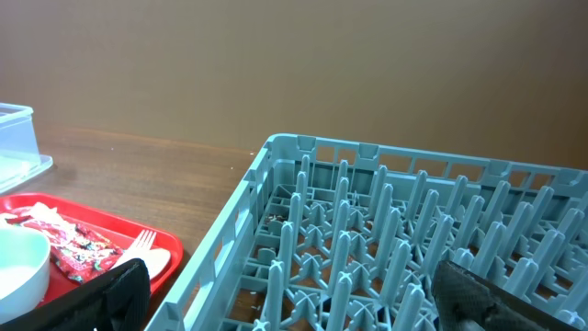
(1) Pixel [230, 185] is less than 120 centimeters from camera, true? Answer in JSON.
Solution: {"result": true}
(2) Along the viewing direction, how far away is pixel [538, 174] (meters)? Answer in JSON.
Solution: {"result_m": 0.430}
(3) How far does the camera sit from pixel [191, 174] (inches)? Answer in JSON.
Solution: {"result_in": 21.2}
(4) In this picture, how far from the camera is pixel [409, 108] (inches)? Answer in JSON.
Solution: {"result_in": 22.0}
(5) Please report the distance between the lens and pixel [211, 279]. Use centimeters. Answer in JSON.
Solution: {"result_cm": 24.1}
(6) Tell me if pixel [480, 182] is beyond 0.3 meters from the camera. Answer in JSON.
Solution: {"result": true}
